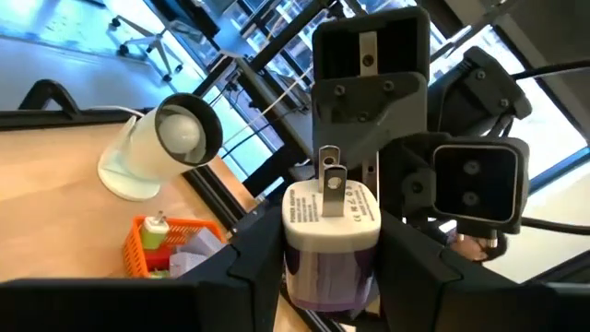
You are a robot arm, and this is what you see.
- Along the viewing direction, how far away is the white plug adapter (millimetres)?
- 87 millimetres.
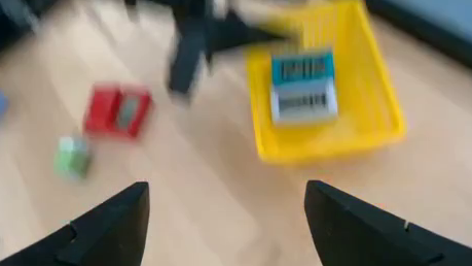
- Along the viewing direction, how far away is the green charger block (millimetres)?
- 369 millimetres.
